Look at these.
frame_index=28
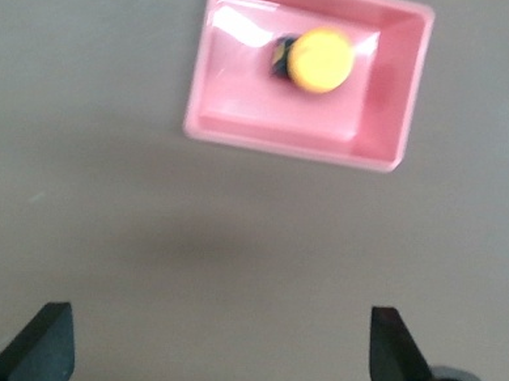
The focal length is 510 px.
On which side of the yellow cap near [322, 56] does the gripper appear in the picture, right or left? Left.
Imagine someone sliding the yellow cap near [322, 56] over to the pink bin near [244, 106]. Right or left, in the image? Left.
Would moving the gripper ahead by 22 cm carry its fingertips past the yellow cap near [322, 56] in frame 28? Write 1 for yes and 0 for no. 1
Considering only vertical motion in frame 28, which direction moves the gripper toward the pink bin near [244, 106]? Up.
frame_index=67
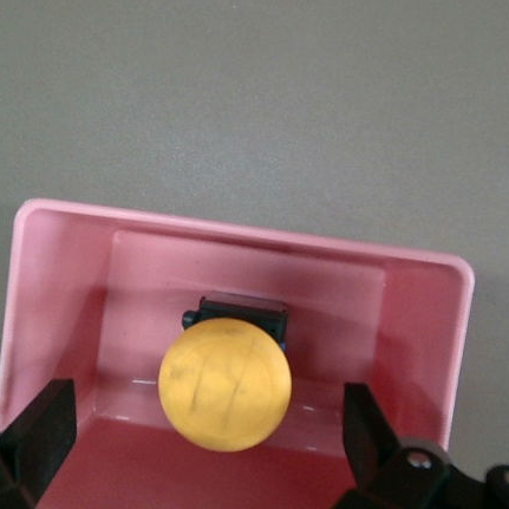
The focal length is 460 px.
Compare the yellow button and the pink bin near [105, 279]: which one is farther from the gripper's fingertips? The pink bin.
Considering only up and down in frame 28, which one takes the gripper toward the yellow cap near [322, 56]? Up.
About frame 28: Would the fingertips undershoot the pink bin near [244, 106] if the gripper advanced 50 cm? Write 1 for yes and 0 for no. 0
